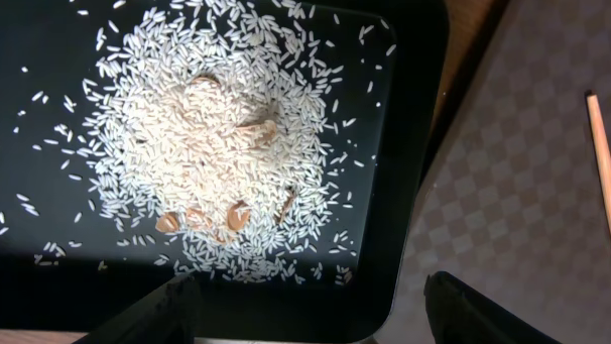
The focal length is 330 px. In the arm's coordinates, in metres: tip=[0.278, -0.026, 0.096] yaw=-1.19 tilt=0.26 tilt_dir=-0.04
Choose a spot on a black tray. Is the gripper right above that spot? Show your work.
Black tray: pixel (68, 298)
Spot straight below the gripper: (291, 195)
Error right in the picture: about -0.124 m
Error up in the picture: about -0.053 m
Picture right, in the arm's axes = (cos(yaw), sin(yaw)) = (cos(-1.19), sin(-1.19)) = (0.372, -0.928)
Picture up, in the arm's axes = (-sin(yaw), cos(yaw)) = (0.928, 0.372)
Move = error right * picture right + error up * picture up = -0.124 * (0.372, -0.928) + (-0.053) * (0.928, 0.372) = (-0.095, 0.095) m
Target = tip + move = (0.278, -0.026) + (-0.095, 0.095) = (0.183, 0.069) m
Length of the move = sqrt((-0.095)^2 + 0.095^2) = 0.134 m
Lined up (within 0.02 m)? 0.134 >= 0.02, so no
